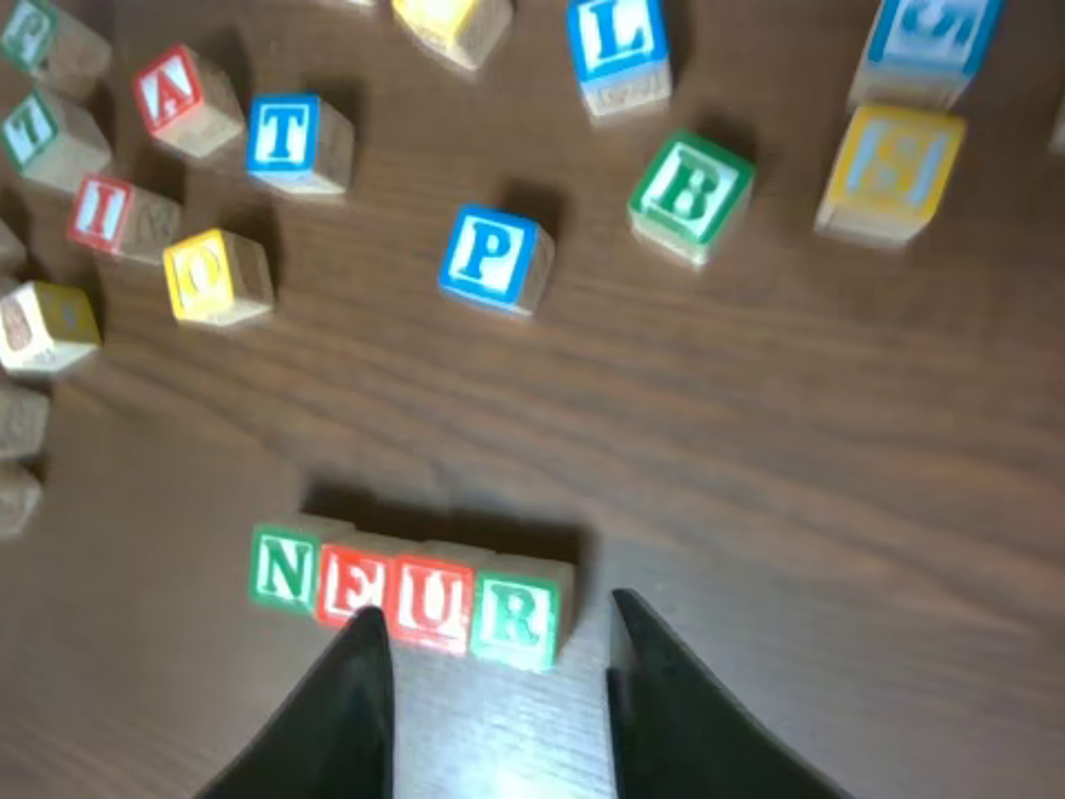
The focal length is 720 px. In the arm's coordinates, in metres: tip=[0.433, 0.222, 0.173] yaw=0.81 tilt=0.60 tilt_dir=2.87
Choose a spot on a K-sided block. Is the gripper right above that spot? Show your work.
K-sided block: at (640, 63)
Going straight down, the gripper lands at: (629, 534)
Gap right in the image ~ 0.011 m
Gap up in the image ~ 0.157 m
Image right, in the arm's axes = (cos(yaw), sin(yaw)) = (cos(0.81), sin(0.81)) = (0.689, 0.724)
Image up, in the arm's axes = (-sin(yaw), cos(yaw)) = (-0.724, 0.689)
Move = gap right * image right + gap up * image up = 0.011 * (0.689, 0.724) + 0.157 * (-0.724, 0.689) = (-0.106, 0.116) m
New position = tip + move = (0.433, 0.222) + (-0.106, 0.116) = (0.327, 0.338) m
Length of the move = sqrt((-0.106)**2 + 0.116**2) = 0.157 m
Lined up (within 0.02 m)? 0.157 >= 0.02, so no
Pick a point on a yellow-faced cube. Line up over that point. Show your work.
Yellow-faced cube: at (214, 265)
Going straight down, the gripper lands at: (629, 534)
Gap right in the image ~ -0.157 m
Gap up in the image ~ 0.104 m
Image right, in the arm's axes = (cos(yaw), sin(yaw)) = (cos(0.81), sin(0.81)) = (0.689, 0.724)
Image up, in the arm's axes = (-sin(yaw), cos(yaw)) = (-0.724, 0.689)
Move = gap right * image right + gap up * image up = -0.157 * (0.689, 0.724) + 0.104 * (-0.724, 0.689) = (-0.183, -0.042) m
New position = tip + move = (0.433, 0.222) + (-0.183, -0.042) = (0.250, 0.180) m
Length of the move = sqrt((-0.183)**2 + (-0.042)**2) = 0.188 m
Already lined up (within 0.02 m)? 0.188 >= 0.02, so no
